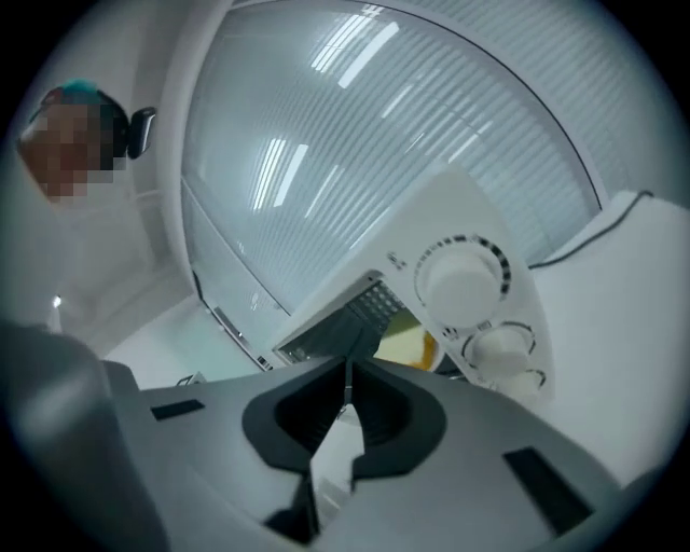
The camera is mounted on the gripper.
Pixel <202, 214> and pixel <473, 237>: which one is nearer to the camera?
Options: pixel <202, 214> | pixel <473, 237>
pixel <473, 237>
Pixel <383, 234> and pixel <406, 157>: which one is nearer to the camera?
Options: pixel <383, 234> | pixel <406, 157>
pixel <383, 234>
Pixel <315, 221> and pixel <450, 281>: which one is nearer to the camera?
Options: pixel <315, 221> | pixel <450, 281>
pixel <450, 281>
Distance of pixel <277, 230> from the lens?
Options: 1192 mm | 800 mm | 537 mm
537 mm
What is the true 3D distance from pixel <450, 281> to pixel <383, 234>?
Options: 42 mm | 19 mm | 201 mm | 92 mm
42 mm
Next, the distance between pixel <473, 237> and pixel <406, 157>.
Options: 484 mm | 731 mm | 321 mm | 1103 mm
321 mm
